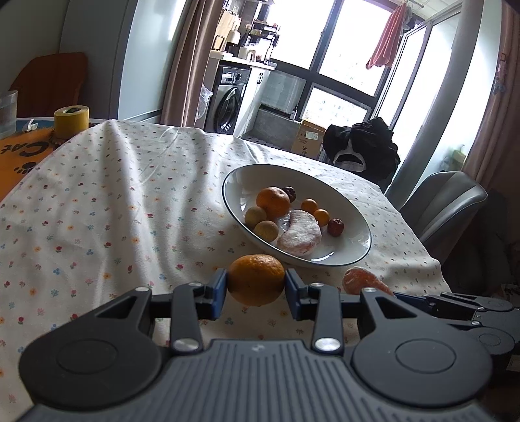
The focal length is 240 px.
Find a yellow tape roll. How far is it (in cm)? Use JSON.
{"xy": [71, 120], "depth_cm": 34.1}
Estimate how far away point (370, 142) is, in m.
1.145
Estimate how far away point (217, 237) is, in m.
0.275
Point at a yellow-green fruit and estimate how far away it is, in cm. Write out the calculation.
Pixel: (266, 230)
Edge pixels: (258, 223), (277, 237)
Apparent span = √((277 - 258)² + (237 - 223)²) = 24 px
Actual span ≈ 2.6 cm
Depth = focal length × actual span / apparent span = 240 × 2.6 / 24 = 26.0 cm
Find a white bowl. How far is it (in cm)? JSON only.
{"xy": [244, 182], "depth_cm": 33.8}
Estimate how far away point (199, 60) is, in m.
1.066
